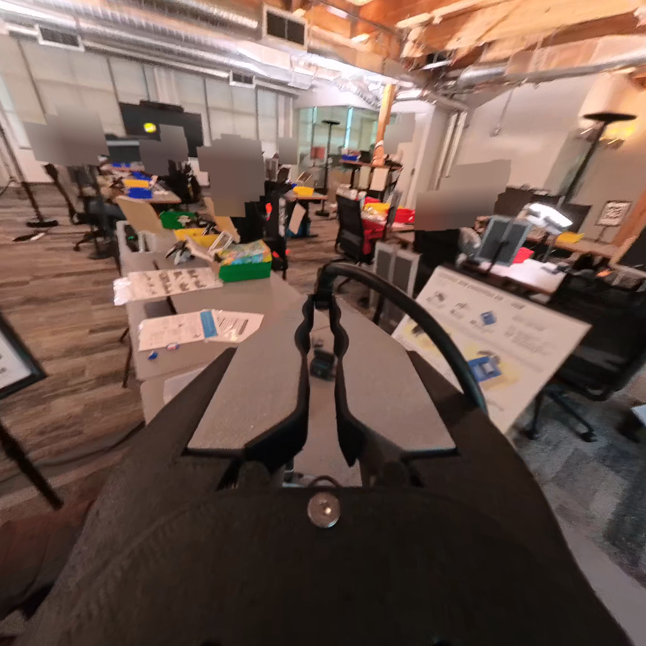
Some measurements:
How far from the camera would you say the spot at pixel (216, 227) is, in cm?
219.8
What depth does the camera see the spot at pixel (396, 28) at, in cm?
436.5
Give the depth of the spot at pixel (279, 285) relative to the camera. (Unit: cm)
151.2
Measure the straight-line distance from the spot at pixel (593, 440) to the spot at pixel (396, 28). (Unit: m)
6.123
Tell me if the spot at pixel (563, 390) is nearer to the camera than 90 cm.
no
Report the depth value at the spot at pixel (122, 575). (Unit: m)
0.042
